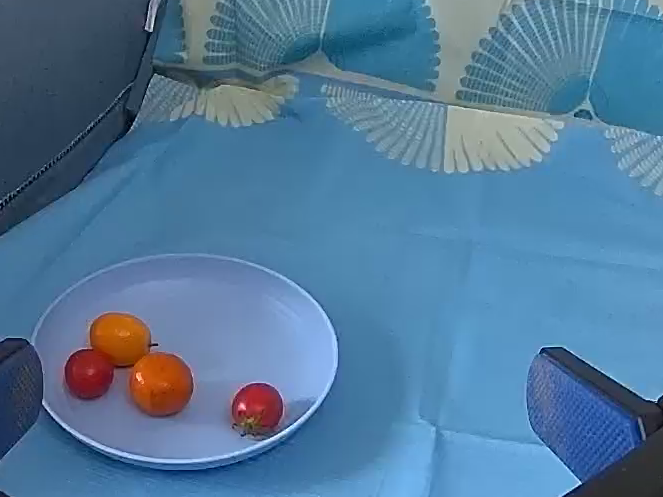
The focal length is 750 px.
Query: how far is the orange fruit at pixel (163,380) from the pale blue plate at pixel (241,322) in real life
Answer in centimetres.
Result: 9.3 centimetres
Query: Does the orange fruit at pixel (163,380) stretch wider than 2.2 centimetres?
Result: yes
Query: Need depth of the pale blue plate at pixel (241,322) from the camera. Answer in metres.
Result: 0.511 metres
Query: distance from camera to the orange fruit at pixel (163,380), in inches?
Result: 16.9 inches
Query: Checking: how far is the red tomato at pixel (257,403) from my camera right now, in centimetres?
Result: 42.2 centimetres
